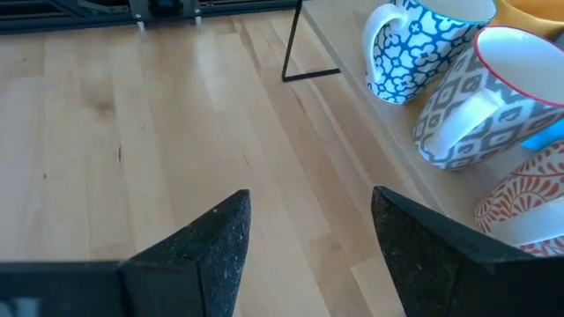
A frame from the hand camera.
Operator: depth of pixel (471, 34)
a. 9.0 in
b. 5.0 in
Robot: a.
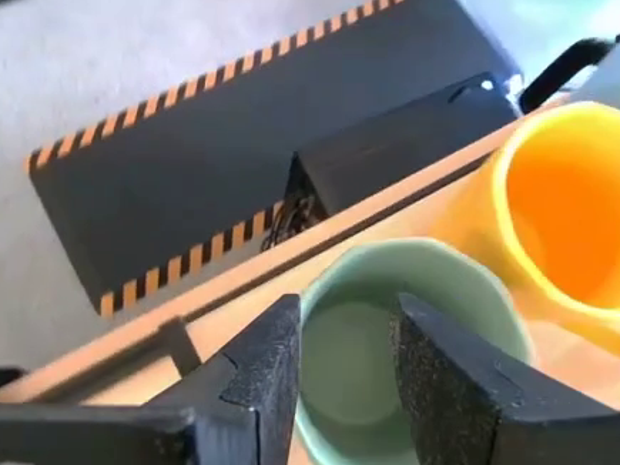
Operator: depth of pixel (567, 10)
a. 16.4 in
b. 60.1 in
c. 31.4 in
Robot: b.
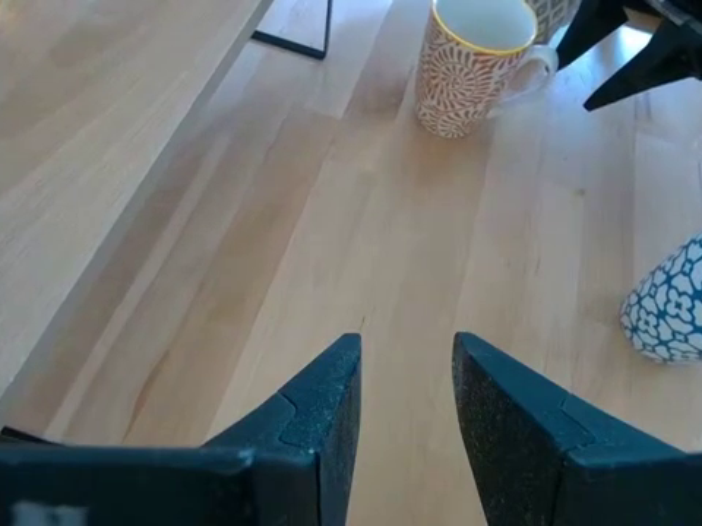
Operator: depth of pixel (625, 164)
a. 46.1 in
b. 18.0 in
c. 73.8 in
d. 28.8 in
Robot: b.
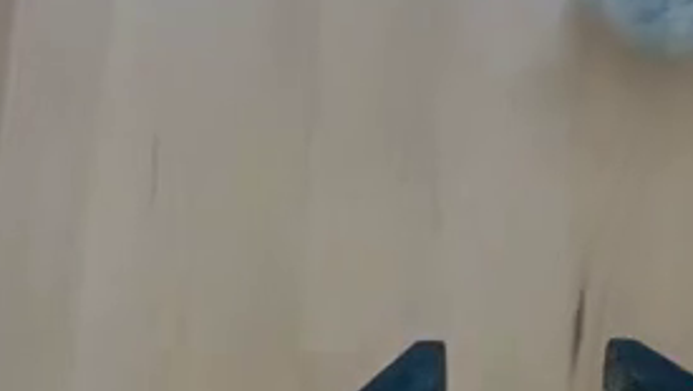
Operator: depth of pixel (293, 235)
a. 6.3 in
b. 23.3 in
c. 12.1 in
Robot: c.
